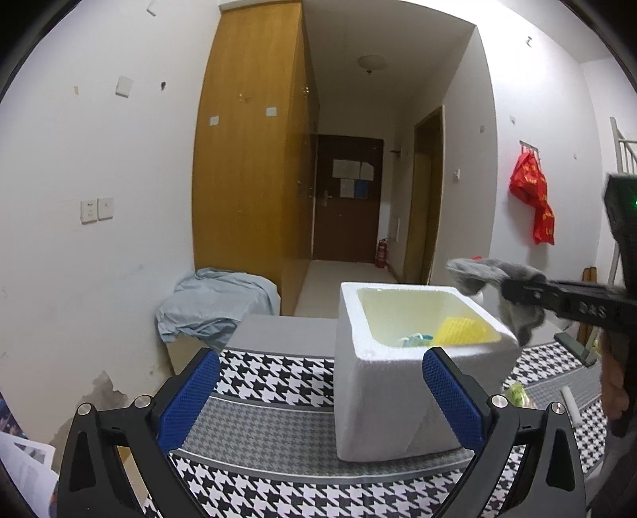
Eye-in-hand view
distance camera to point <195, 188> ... 1307 mm
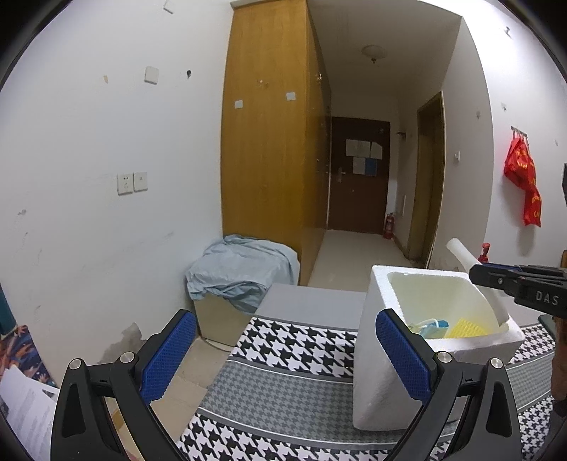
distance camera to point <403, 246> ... 2858 mm
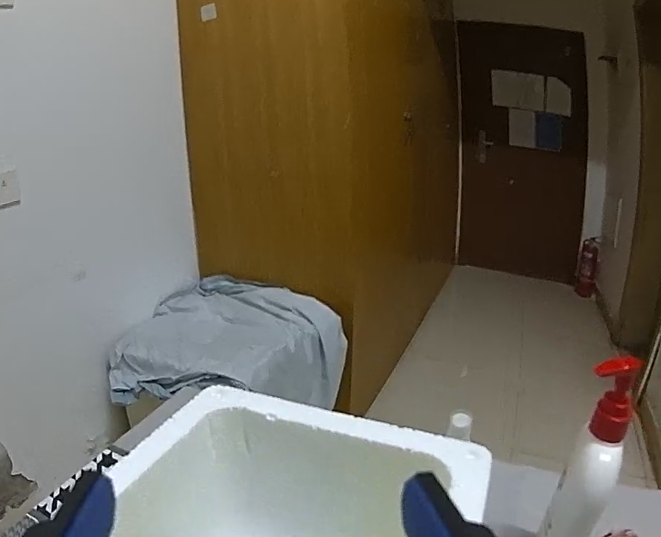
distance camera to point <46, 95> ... 961 mm
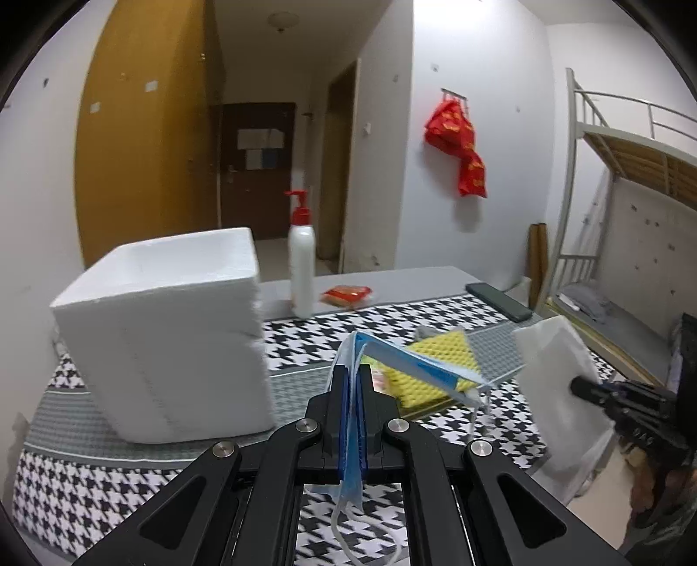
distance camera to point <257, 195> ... 3417 mm
